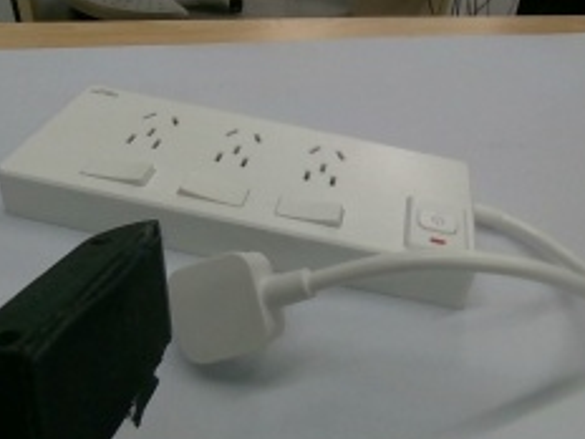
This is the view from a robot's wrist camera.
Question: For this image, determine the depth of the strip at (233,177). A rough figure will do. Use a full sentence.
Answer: The camera's distance to the strip at (233,177) comes out to 0.26 m.

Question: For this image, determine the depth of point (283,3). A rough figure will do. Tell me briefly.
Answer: The camera's distance to point (283,3) comes out to 2.18 m.

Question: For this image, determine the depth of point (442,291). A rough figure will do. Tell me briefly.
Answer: The camera's distance to point (442,291) comes out to 0.24 m.

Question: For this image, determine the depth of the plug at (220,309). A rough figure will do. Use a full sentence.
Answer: The camera's distance to the plug at (220,309) comes out to 0.20 m.

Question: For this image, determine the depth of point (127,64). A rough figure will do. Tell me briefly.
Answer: The camera's distance to point (127,64) comes out to 0.39 m.

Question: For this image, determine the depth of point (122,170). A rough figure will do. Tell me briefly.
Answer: The camera's distance to point (122,170) comes out to 0.25 m.

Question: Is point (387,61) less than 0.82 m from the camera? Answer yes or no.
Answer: Yes

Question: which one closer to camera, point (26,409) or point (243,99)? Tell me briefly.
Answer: Depth-wise, of point (26,409) and point (243,99), the nearer is point (26,409).

